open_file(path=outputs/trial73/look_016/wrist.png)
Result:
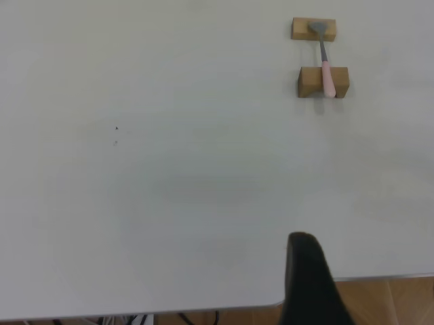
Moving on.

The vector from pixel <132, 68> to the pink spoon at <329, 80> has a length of 27 centimetres.
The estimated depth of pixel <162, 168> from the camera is 52 centimetres.
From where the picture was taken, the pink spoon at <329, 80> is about 52 centimetres away.
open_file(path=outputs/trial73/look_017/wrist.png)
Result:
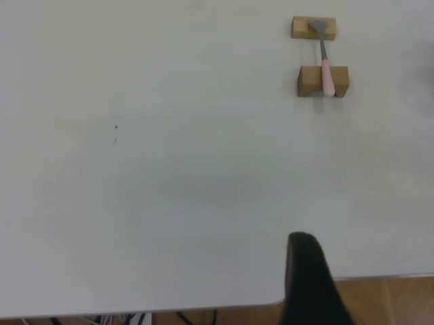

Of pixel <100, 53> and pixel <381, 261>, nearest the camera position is pixel <381, 261>.
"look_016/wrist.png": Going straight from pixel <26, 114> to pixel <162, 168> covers 20 centimetres.
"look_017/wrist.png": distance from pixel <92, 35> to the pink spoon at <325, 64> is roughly 34 centimetres
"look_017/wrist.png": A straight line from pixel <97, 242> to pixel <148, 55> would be 28 centimetres long.
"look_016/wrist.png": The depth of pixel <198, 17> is 63 centimetres.
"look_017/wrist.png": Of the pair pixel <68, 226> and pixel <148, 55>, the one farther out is pixel <148, 55>.
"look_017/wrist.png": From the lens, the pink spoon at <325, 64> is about 54 centimetres away.
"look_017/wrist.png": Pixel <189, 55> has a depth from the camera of 59 centimetres.
